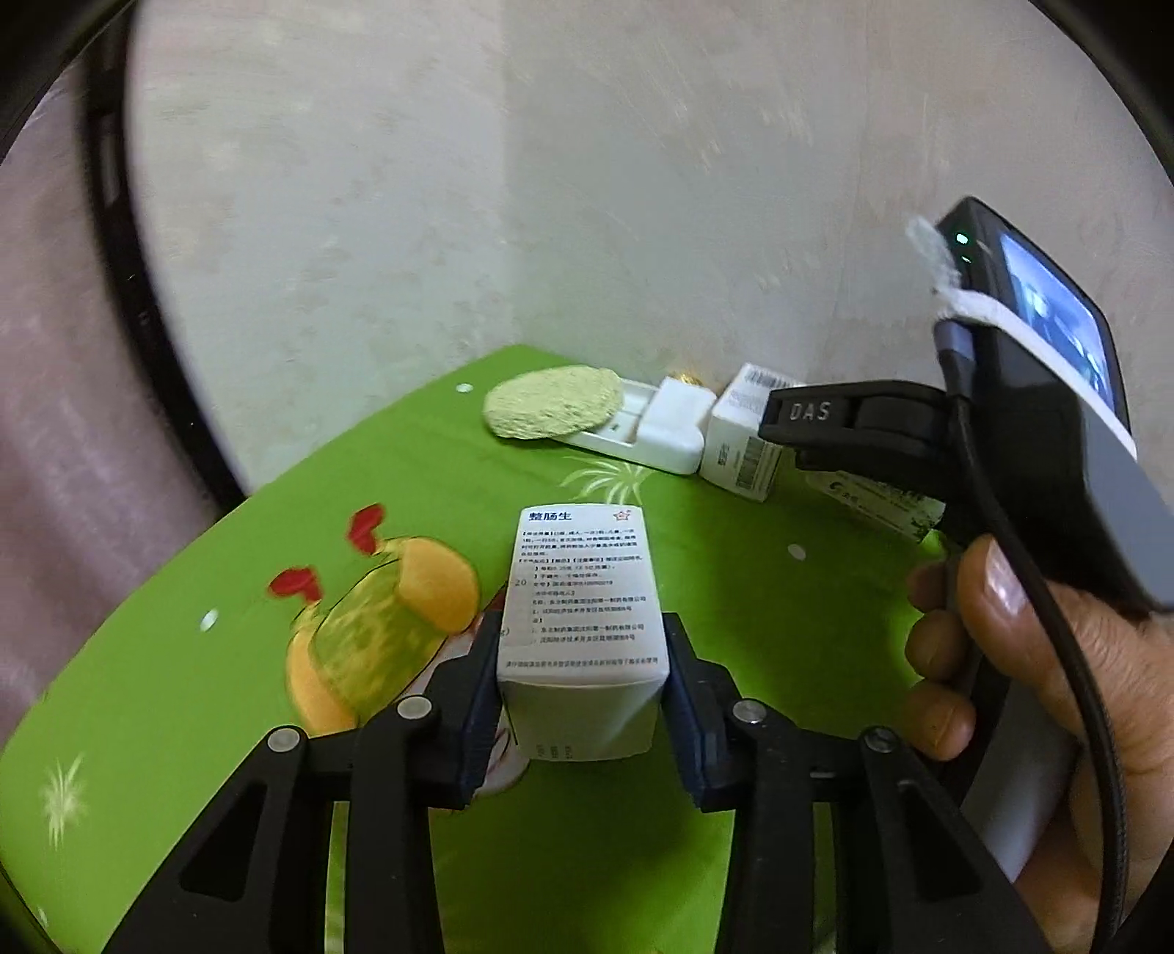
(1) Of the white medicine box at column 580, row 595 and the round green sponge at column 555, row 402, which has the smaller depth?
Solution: white medicine box
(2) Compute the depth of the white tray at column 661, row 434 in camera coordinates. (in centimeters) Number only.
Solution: 22.4
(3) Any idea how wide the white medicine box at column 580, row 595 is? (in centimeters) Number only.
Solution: 3.8
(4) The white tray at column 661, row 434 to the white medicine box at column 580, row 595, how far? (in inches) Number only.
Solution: 5.4
